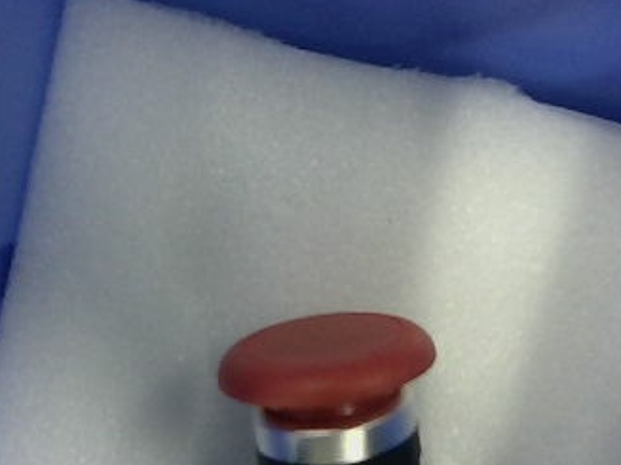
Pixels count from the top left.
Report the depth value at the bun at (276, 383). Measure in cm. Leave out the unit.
Not in the image
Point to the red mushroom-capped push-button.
(329, 355)
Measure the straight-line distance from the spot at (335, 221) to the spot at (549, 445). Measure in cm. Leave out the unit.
6.4
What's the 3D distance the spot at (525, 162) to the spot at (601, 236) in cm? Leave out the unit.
2.1
